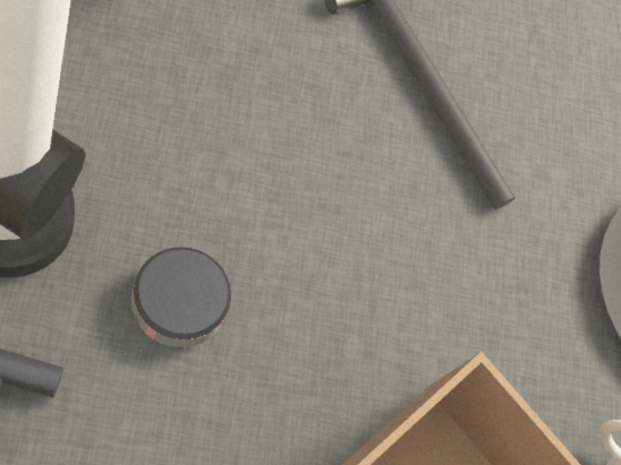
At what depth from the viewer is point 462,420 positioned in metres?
0.88

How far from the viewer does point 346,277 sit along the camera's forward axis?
0.93m

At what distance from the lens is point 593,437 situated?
0.93m

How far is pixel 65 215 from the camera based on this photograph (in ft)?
2.76

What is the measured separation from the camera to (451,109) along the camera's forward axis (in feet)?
3.27

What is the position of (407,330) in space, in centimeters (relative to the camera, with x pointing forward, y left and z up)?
(92.0, -9.2, -9.3)

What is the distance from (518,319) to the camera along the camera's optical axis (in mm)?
953

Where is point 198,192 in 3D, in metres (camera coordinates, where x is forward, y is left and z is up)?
(0.920, 0.106, 0.038)

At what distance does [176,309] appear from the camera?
0.83 meters

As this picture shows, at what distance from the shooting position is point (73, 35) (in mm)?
951

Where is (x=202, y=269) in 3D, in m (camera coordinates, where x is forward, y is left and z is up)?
(0.855, 0.095, -0.033)

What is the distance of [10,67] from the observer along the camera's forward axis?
606 millimetres
